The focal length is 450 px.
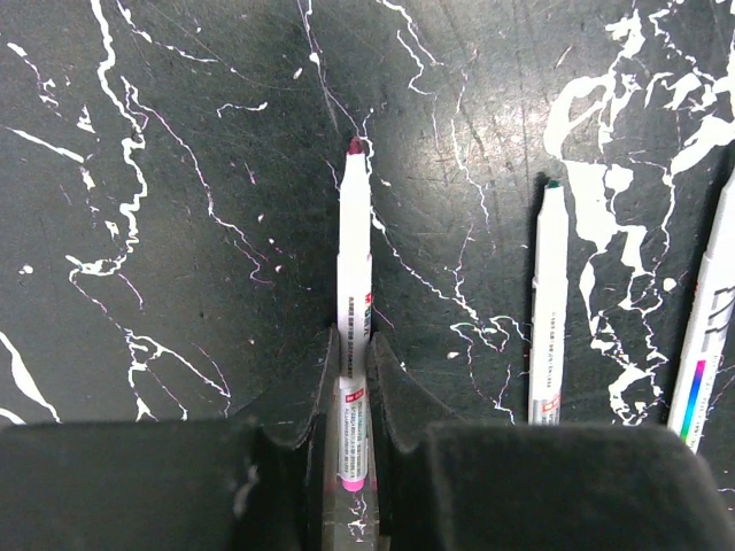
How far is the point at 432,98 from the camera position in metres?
0.113

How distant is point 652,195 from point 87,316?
0.175m

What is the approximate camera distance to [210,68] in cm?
10.9

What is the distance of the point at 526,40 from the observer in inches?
4.22

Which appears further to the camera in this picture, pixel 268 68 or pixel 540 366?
pixel 540 366

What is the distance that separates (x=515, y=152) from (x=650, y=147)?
0.037 metres

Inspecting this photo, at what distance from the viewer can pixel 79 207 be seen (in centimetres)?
12.5

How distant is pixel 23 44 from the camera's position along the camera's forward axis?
105 millimetres

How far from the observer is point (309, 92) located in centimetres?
11.2

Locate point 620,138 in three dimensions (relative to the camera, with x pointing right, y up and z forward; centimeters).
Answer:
(7.0, 3.7, 11.9)

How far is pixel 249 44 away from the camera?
0.349ft

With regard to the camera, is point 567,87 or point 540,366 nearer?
point 567,87

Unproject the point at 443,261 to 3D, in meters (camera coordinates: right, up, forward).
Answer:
(0.025, 0.005, 0.136)

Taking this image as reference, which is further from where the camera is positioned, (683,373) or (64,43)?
(683,373)

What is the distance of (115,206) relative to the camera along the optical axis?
0.125m

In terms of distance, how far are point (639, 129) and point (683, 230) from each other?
0.121 feet

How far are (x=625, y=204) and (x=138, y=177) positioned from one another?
0.137m

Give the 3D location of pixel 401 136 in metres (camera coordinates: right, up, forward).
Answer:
(0.011, 0.037, 0.118)

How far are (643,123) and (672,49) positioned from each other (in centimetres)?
1.7

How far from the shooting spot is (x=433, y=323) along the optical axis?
0.147 meters

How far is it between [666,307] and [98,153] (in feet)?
0.582
